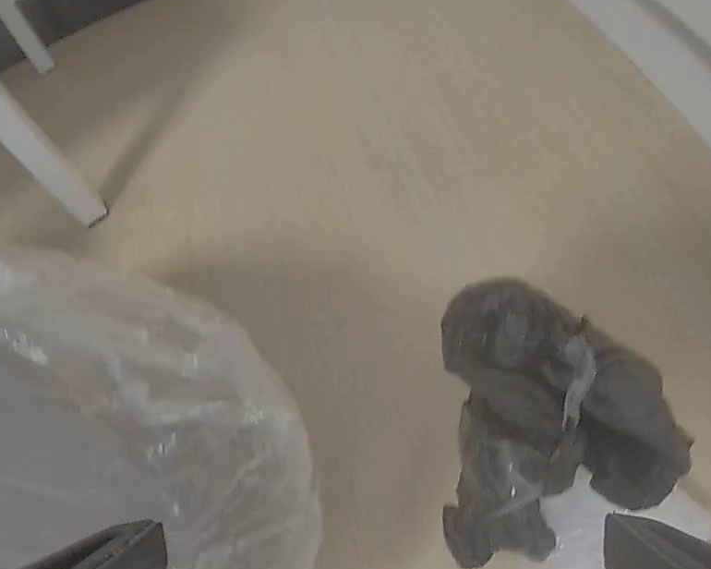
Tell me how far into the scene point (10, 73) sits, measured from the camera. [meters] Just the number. 0.64
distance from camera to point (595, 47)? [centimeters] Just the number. 44
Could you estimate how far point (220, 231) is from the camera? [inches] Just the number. 16
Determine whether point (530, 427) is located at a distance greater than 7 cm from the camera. Yes.
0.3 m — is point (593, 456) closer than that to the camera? Yes.
